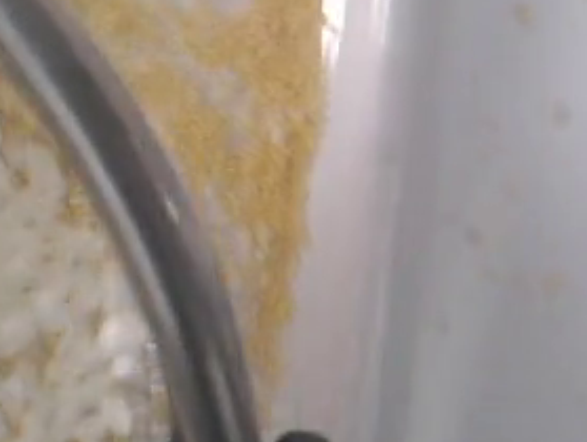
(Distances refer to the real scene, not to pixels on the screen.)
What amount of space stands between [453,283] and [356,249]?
0.019 metres

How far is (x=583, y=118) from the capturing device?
184 mm

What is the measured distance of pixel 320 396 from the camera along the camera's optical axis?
0.184 m

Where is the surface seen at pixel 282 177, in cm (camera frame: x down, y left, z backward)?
(-0.7, 0.2, -17.9)

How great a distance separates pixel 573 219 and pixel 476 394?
0.036m

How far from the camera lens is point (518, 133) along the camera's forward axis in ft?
0.604

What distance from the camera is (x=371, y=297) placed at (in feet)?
0.609

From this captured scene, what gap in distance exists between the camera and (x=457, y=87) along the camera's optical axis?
0.184m

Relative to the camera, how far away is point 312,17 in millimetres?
181

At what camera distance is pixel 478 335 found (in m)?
0.186

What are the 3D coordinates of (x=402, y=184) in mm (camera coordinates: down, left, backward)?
(-7, -19, -185)

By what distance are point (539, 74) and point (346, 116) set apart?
0.034 meters

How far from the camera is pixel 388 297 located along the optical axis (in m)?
0.186

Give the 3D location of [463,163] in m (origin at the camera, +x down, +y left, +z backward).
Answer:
(-0.010, -0.030, -0.185)

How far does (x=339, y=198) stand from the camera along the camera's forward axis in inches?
7.19
